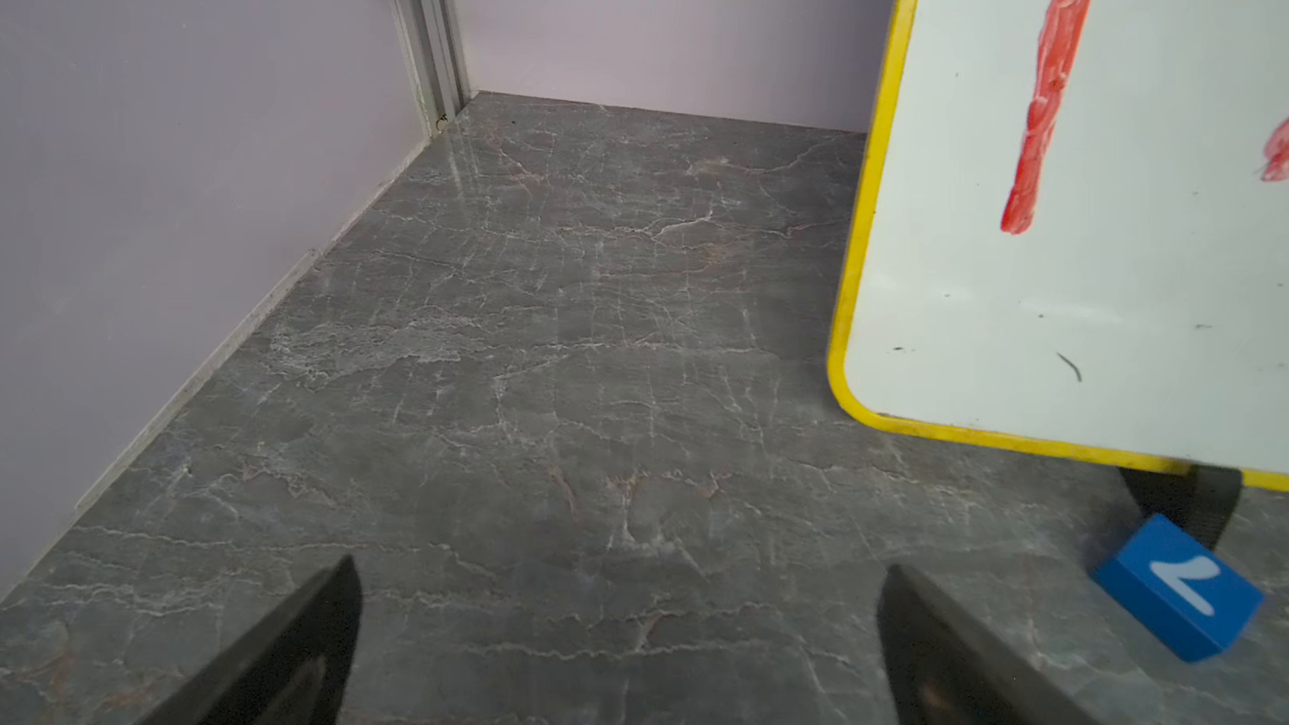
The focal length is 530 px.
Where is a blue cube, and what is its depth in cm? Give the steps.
Pixel: (1165, 578)
Endpoints: (1146, 626), (1211, 553)
Size in pixels = √((1211 - 1146)² + (626 - 553)²) = 98 px
True size ≈ 2.8 cm
Depth = focal length · true size / size in pixels = 530 · 2.8 / 98 = 15.1 cm
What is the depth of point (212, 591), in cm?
18.3
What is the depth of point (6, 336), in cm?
20.4
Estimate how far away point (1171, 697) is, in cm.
15.7
